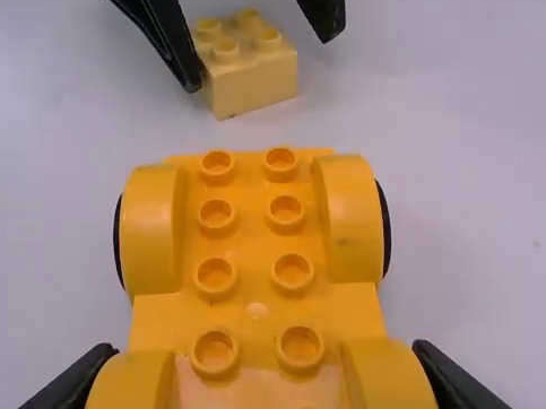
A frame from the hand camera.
Give me the depth of the point at (29, 101).
A: 25.2 cm
B: 16.6 cm
B
Estimate the depth separation of the point at (180, 123) relative to the point at (341, 400).
A: 7.5 cm
B: 3.8 cm
A
Which is at less depth: the point at (239, 225) or the point at (399, 94)?
A: the point at (239, 225)
B: the point at (399, 94)
A
Determine whether the point at (29, 219) is positioned at a distance of less than 21 cm from the camera.
A: Yes
B: No
A
distance camera the point at (323, 142)
A: 15.0 cm
B: 4.4 cm
C: 6.6 cm
D: 10.0 cm
A
How far would I have to move to get from the point at (29, 101) to the point at (341, 400) in a straight line?
A: 15.4 cm
B: 23.9 cm
C: 37.0 cm
D: 57.3 cm
A
What's the as-the-crow-flies distance from the point at (239, 225) to the point at (29, 219)?
A: 11.5 cm
B: 6.8 cm
B
